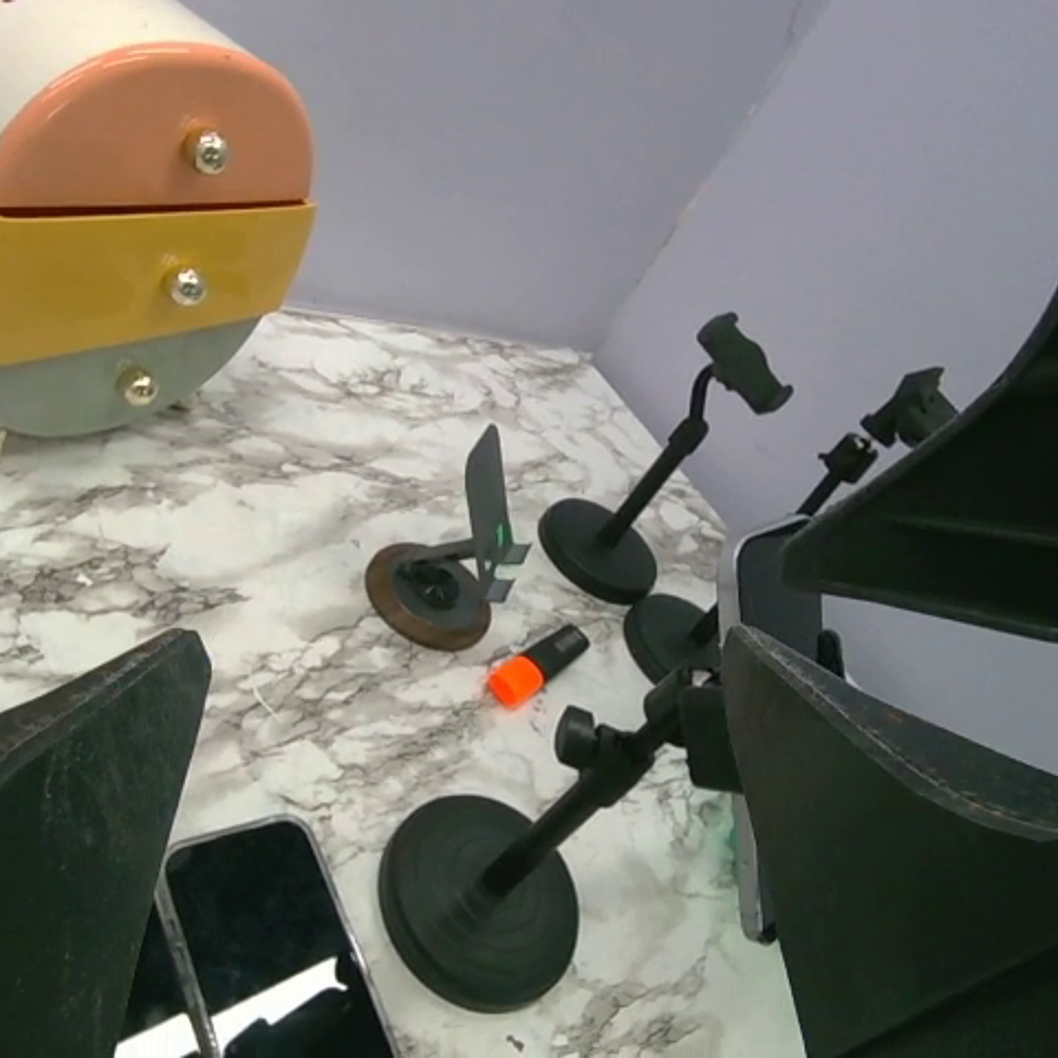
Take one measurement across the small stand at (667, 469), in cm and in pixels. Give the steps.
True size ~ 22.6 cm
Opposite edges: (573, 580), (764, 355)
Size in pixels = sqrt((764 - 573)**2 + (580 - 355)**2) = 295 px
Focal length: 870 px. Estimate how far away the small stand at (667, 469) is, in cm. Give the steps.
Depth = focal length * true size / size in pixels = 870 * 22.6 / 295 = 66.7 cm
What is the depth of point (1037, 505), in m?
0.210
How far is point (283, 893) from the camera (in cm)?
39.5
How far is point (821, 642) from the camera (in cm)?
32.3
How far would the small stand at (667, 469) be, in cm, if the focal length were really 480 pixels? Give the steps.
Depth = focal length * true size / size in pixels = 480 * 22.6 / 295 = 36.8 cm
